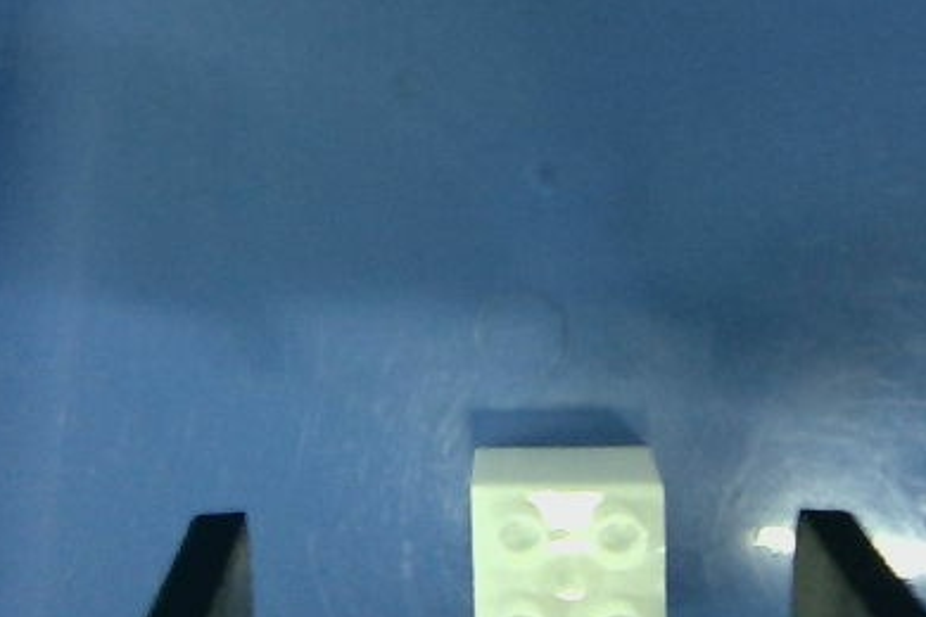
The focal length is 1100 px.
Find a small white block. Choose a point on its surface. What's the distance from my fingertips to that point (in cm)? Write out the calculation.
Where the fingertips would meet: pixel (528, 546), depth ≈ 16.0 cm
Small white block: pixel (568, 556), depth ≈ 18.8 cm
Ahead = object depth − fingertip depth = 18.8 − 16.0 = 2.8 cm
Right of the fingertips ≈ 0.9 cm
Down from the fingertips ≈ 1.2 cm
Distance = √(ahead² + right² + down²) = √(2.8² + 0.9² + 1.2²) = 3.2 cm
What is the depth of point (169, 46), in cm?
20.5
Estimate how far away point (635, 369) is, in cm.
20.4
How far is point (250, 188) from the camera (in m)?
0.207
